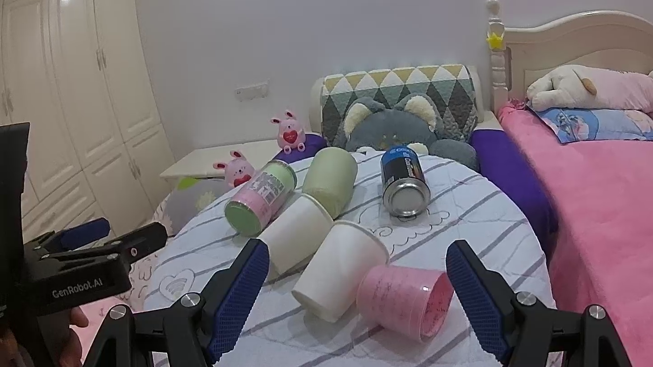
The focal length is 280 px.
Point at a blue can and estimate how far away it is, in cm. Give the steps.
Pixel: (403, 182)
Edges: (382, 183), (425, 181)
Span in the image = sqrt((425 - 382)^2 + (183 - 181)^2) = 43 px
Actual span: about 5.8 cm
Distance from the camera = focal length * actual span / span in the image = 280 * 5.8 / 43 = 37.8 cm
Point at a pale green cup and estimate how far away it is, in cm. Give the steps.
Pixel: (329, 185)
Edges: (308, 168), (353, 192)
Span in the image = sqrt((353 - 308)^2 + (192 - 168)^2) = 51 px
Actual span: about 7.8 cm
Distance from the camera = focal length * actual span / span in the image = 280 * 7.8 / 51 = 42.8 cm
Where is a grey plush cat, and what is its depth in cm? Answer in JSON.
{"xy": [389, 128], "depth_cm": 101.4}
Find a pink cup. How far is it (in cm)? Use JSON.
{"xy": [406, 307], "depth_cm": 20.3}
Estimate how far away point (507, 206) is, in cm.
35.9
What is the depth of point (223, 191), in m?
1.153
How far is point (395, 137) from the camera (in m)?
1.003
